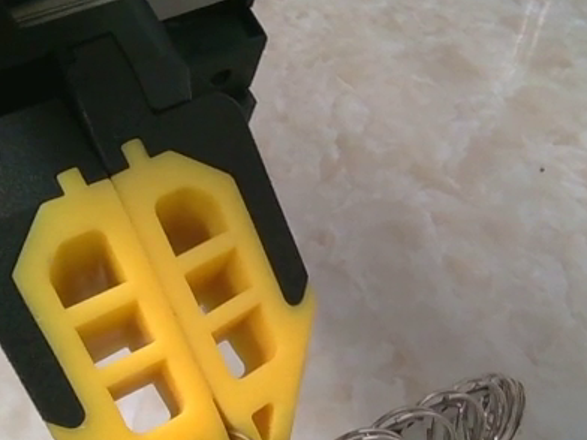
The depth of pixel 110,240 is 9.6 cm.
The depth of pixel 517,102 is 48.4 cm.
The depth of pixel 220,184 is 10.5 cm.
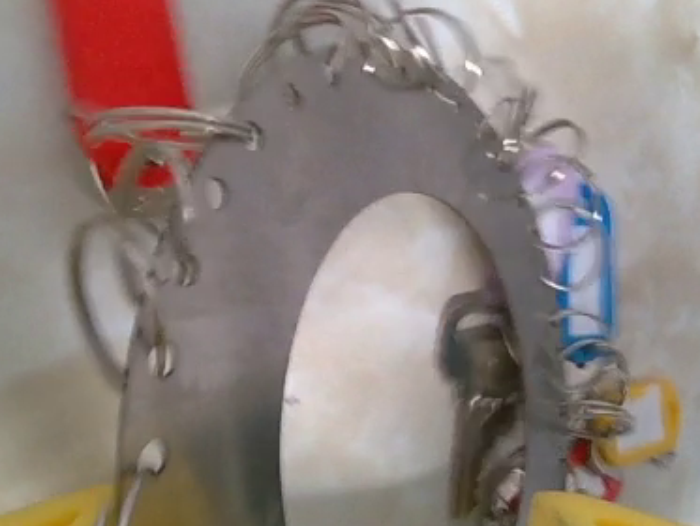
The depth of pixel 554,106 is 19.8 cm.
The depth of pixel 410,25 is 16.6 cm.
The depth of pixel 639,307 is 22.6 cm.
